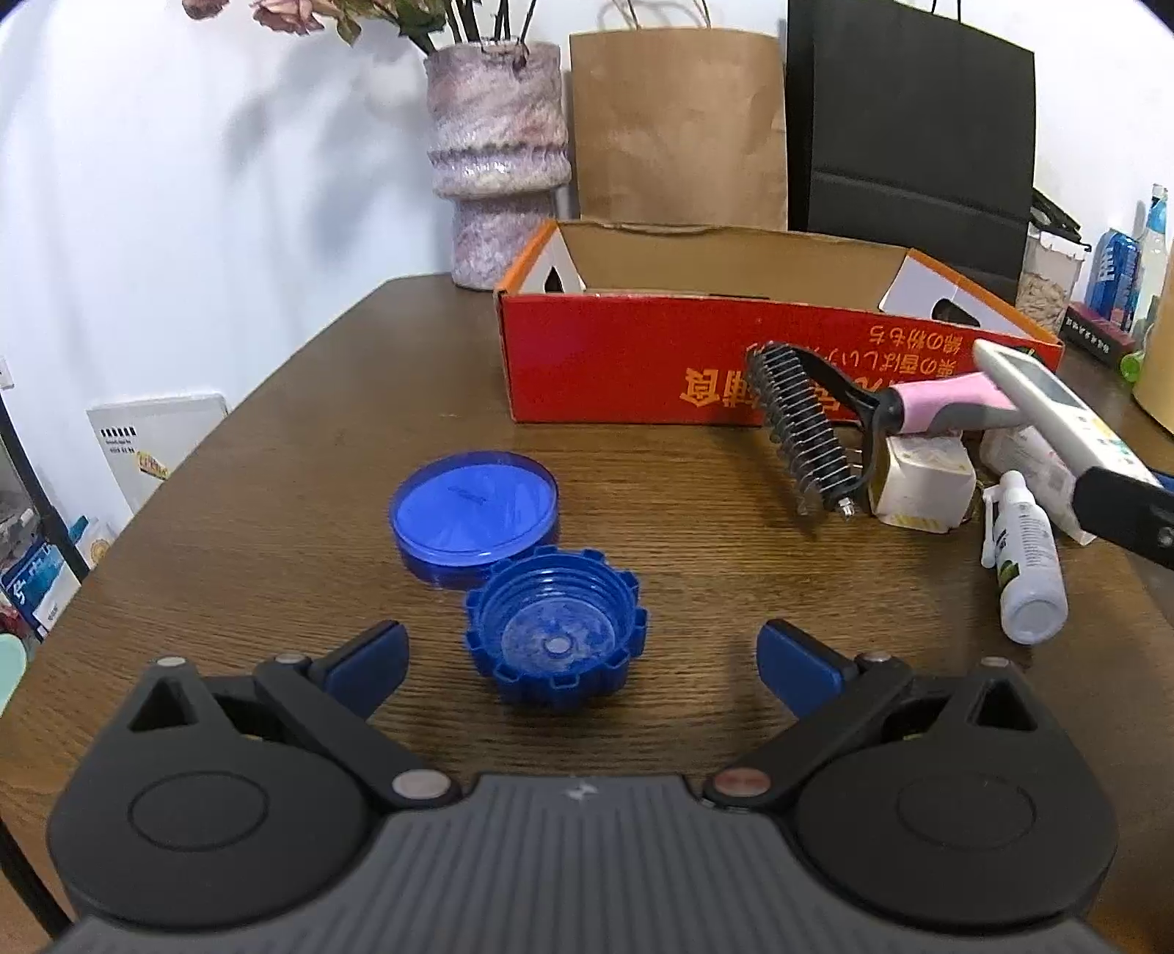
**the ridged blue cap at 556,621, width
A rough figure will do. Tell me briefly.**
Something like 5 cm.

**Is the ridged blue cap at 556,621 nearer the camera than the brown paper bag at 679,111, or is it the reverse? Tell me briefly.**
The ridged blue cap.

